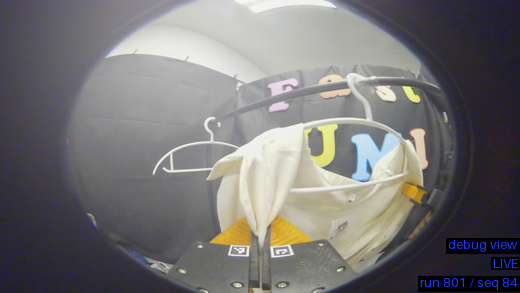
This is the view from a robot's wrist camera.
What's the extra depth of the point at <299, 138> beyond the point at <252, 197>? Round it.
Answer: 2 cm.
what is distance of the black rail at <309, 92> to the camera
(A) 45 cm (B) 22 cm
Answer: (B)
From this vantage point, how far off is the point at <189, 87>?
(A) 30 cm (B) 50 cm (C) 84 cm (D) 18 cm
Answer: (C)
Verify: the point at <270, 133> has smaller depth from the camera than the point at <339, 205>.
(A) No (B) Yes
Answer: (B)
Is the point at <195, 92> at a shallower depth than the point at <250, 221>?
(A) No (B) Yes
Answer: (A)
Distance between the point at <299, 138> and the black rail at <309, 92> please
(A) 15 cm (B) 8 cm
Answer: (A)
